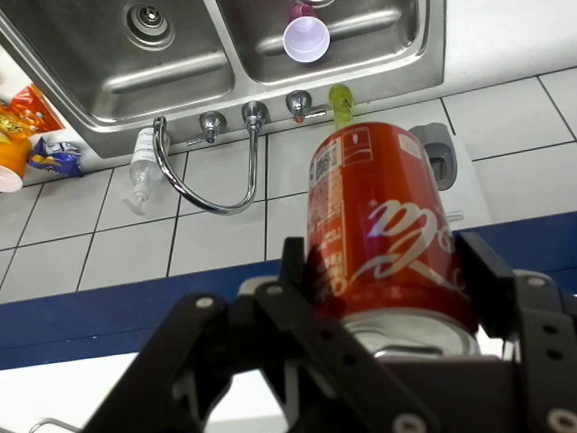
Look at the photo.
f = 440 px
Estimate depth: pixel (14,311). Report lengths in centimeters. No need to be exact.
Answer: 46 centimeters
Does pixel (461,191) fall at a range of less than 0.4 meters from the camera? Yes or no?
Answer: No
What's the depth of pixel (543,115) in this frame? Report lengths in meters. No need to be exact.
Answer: 0.87 meters
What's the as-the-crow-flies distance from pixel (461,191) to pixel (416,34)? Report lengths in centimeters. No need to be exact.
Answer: 34 centimeters
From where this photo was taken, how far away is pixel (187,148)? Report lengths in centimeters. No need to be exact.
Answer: 108 centimeters
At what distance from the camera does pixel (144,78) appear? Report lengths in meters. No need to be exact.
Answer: 1.06 meters
